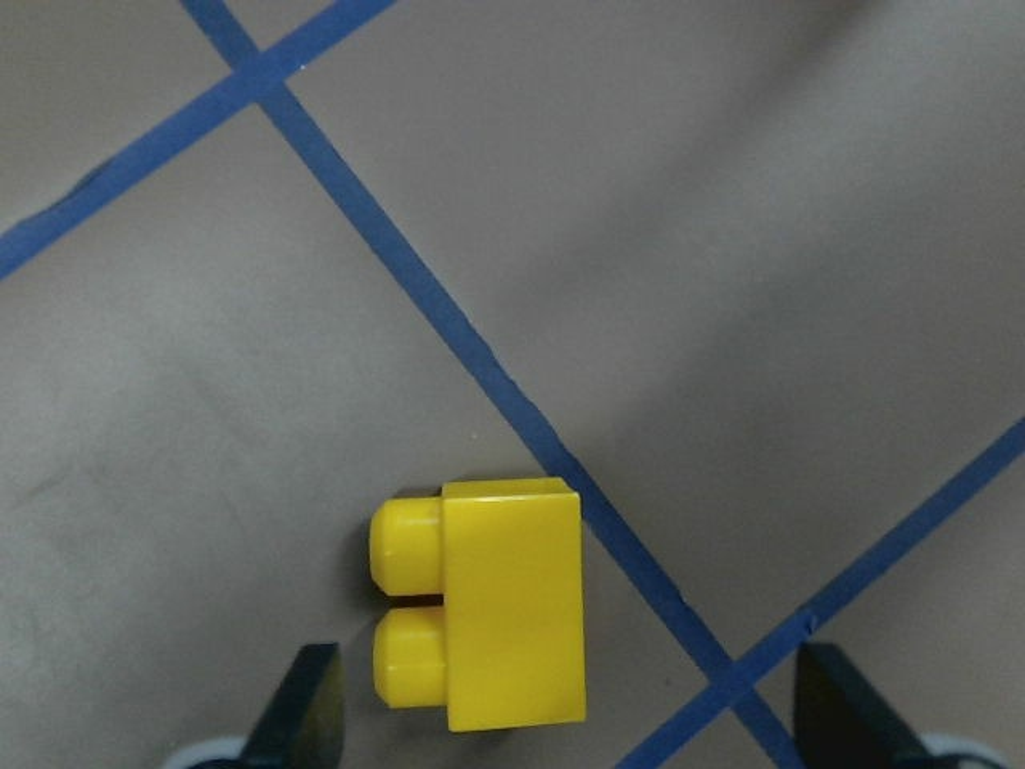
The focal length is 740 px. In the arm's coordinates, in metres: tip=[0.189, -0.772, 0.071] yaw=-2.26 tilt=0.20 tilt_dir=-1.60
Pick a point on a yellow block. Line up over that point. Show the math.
Yellow block: at (492, 545)
Where the gripper would land: (540, 602)
Gap right in the picture ≈ -0.013 m
Gap up in the picture ≈ 0.016 m
Picture right, in the arm's axes = (cos(yaw), sin(yaw)) = (cos(-2.26), sin(-2.26)) = (-0.636, -0.772)
Picture up, in the arm's axes = (-sin(yaw), cos(yaw)) = (0.772, -0.636)
Move = gap right · picture right + gap up · picture up = -0.013 · (-0.636, -0.772) + 0.016 · (0.772, -0.636) = (0.021, 0.000) m
New position = tip + move = (0.189, -0.772) + (0.021, 0.000) = (0.210, -0.772) m
Length of the move = √(0.021² + 0.000²) = 0.021 m
Lined up before moving (within 0.02 m)? 0.021 ≥ 0.02, so no
